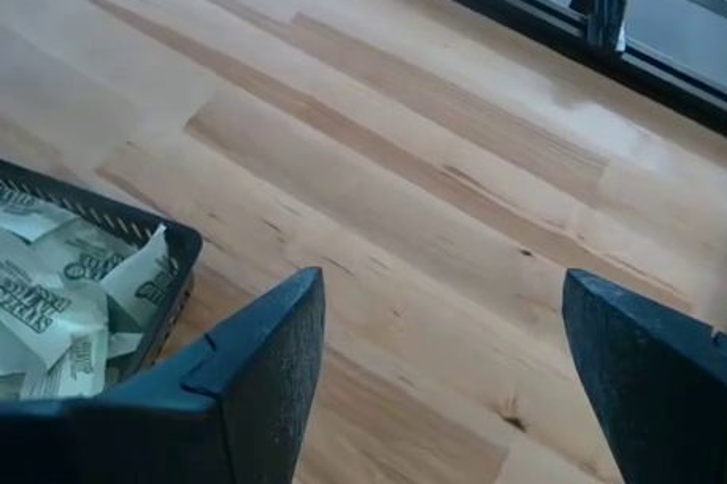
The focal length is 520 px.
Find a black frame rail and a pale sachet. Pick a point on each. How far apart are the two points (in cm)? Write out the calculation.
Black frame rail: pixel (578, 29), depth: about 34.6 cm
Pale sachet: pixel (137, 283), depth: about 21.1 cm
Offset across the image: about 27.2 cm
Depth offset = 34.6 - 21.1 = 13.5 cm
Distance = sqrt(offset across the image^2 + depth offset^2) = sqrt(27.2^2 + 13.5^2) = 30.4 cm
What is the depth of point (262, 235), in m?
0.281
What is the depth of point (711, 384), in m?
0.062
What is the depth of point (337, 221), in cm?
28.9
